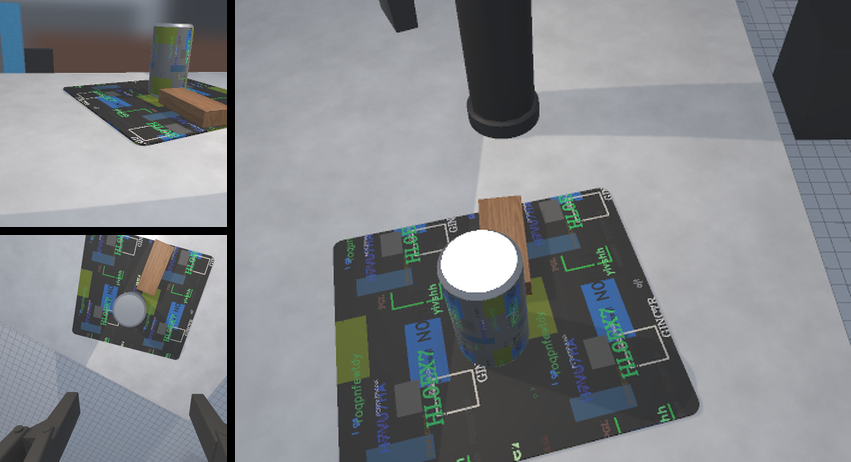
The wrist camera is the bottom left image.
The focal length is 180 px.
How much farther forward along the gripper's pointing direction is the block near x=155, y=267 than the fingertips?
around 33 centimeters
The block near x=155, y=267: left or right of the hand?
right
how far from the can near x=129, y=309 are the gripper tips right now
around 24 centimeters
